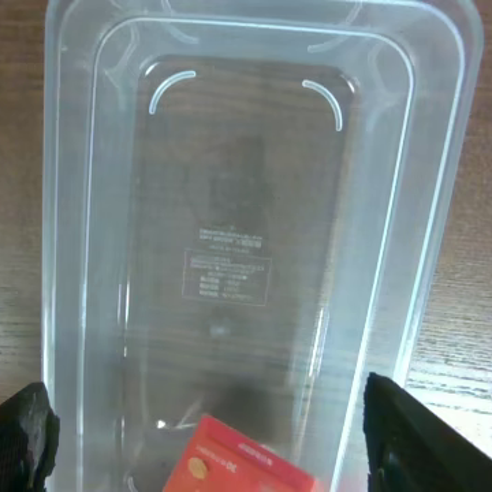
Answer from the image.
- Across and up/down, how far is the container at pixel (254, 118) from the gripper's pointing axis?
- Right by 3.4 cm, up by 3.4 cm.
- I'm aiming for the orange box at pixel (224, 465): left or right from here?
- Right.
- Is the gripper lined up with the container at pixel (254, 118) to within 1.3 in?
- Nope.
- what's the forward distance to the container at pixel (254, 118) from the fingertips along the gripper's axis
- 17.0 cm.
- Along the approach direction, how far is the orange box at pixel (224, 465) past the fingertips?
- 7.9 cm.
